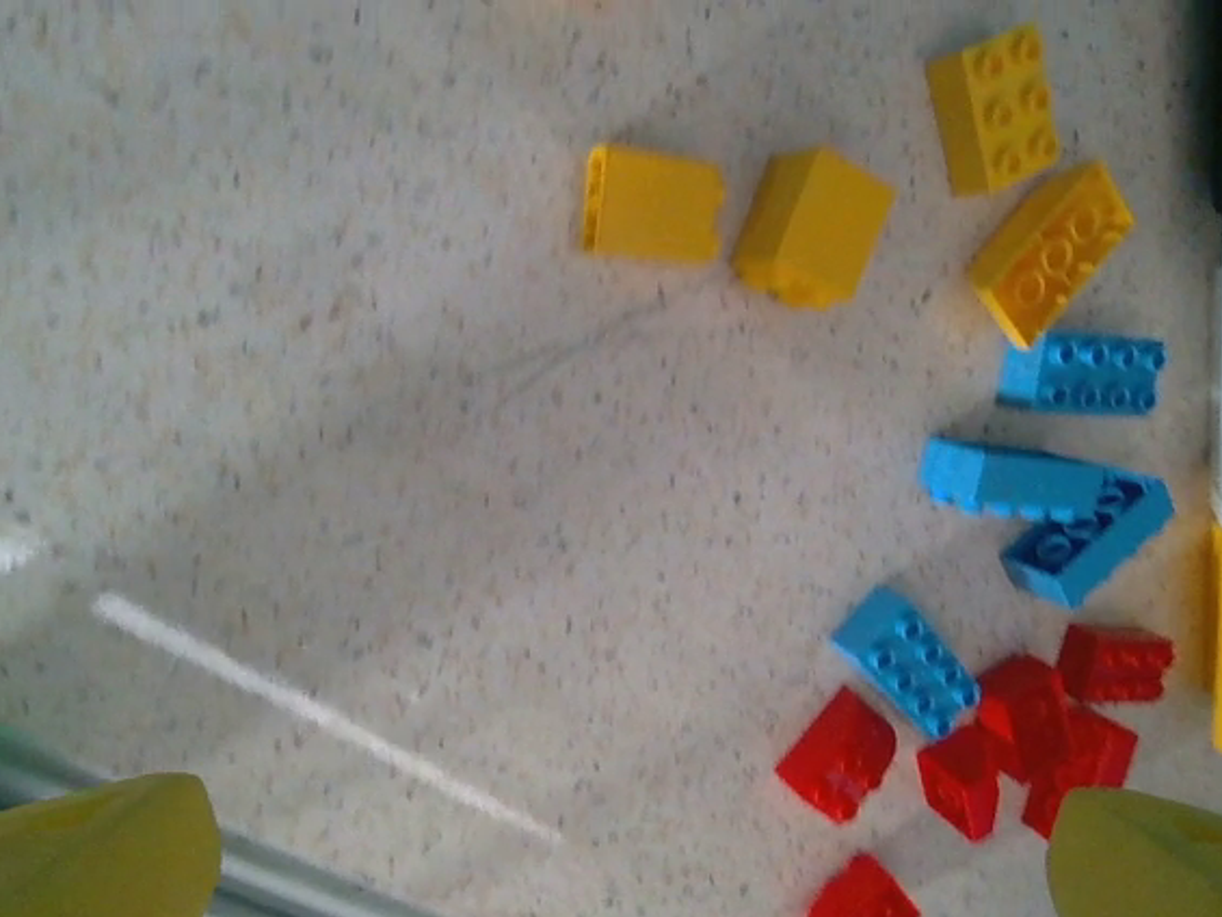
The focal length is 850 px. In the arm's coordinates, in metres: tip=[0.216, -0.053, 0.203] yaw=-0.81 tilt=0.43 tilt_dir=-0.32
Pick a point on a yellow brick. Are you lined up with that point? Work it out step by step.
Yellow brick: at (818, 215)
Spot straight below the gripper: (404, 472)
Offset right in the picture ≈ 0.126 m
Offset up in the picture ≈ 0.079 m
Picture right, in the arm's axes = (cos(yaw), sin(yaw)) = (cos(-0.81), sin(-0.81)) = (0.689, -0.724)
Picture up, in the arm's axes = (-sin(yaw), cos(yaw)) = (0.724, 0.689)
Move = offset right × picture right + offset up × picture up = 0.126 × (0.689, -0.724) + 0.079 × (0.724, 0.689) = (0.144, -0.037) m
Goal = tip + move = (0.216, -0.053) + (0.144, -0.037) = (0.360, -0.090) m
Distance to move = √(0.144² + (-0.037)²) = 0.149 m
Lined up (within 0.02 m)? 0.149 ≥ 0.02, so no
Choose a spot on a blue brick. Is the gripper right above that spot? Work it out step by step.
Blue brick: at (976, 476)
Spot straight below the gripper: (404, 472)
Offset right in the picture ≈ 0.200 m
Offset up in the picture ≈ -0.011 m
Picture right, in the arm's axes = (cos(yaw), sin(yaw)) = (cos(-0.81), sin(-0.81)) = (0.689, -0.724)
Picture up, in the arm's axes = (-sin(yaw), cos(yaw)) = (0.724, 0.689)
Move = offset right × picture right + offset up × picture up = 0.200 × (0.689, -0.724) + (-0.011) × (0.724, 0.689) = (0.130, -0.152) m
Goal = tip + move = (0.216, -0.053) + (0.130, -0.152) = (0.346, -0.205) m
Distance to move = √(0.130² + (-0.152)²) = 0.200 m
Lined up (within 0.02 m)? 0.200 ≥ 0.02, so no
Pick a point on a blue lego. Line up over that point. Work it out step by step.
Blue lego: at (885, 636)
Spot straight below the gripper: (404, 472)
Offset right in the picture ≈ 0.174 m
Offset up in the picture ≈ -0.075 m
Picture right, in the arm's axes = (cos(yaw), sin(yaw)) = (cos(-0.81), sin(-0.81)) = (0.689, -0.724)
Picture up, in the arm's axes = (-sin(yaw), cos(yaw)) = (0.724, 0.689)
Move = offset right × picture right + offset up × picture up = 0.174 × (0.689, -0.724) + (-0.075) × (0.724, 0.689) = (0.066, -0.178) m
Goal = tip + move = (0.216, -0.053) + (0.066, -0.178) = (0.282, -0.231) m
Distance to move = √(0.066² + (-0.178)²) = 0.190 m
Lined up before moving (within 0.02 m)? 0.190 ≥ 0.02, so no
